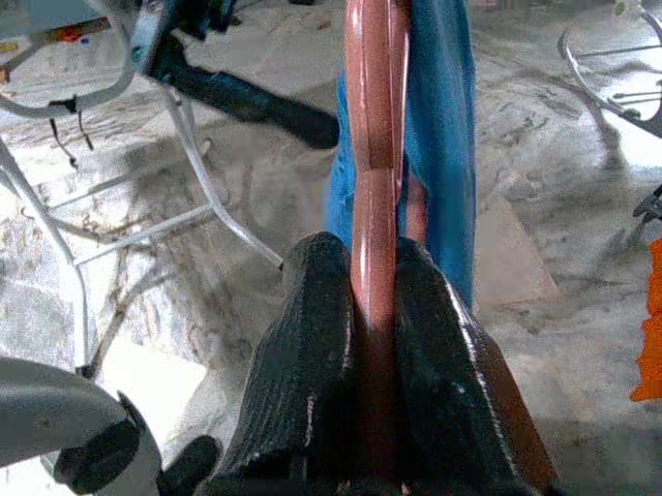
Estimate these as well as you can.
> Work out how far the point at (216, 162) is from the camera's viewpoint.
It's about 48 inches away.
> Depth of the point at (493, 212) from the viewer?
43 inches.
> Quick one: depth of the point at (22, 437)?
It's about 13 inches away.
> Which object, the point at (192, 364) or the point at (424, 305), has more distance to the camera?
The point at (192, 364), I'd say.
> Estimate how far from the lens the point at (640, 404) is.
32 inches.
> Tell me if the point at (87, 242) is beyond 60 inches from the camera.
No
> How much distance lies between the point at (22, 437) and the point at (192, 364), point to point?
Roughly 21 inches.
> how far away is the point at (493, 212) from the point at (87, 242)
~42 inches
